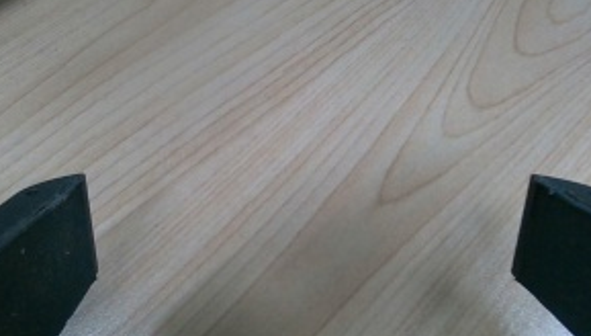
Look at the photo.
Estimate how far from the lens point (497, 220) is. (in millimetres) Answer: ~209 millimetres.
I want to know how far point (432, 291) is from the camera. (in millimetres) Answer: ~191 millimetres.
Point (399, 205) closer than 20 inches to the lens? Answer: Yes.
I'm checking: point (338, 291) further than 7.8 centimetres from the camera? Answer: Yes.
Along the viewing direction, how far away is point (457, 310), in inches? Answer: ~7.3 inches.
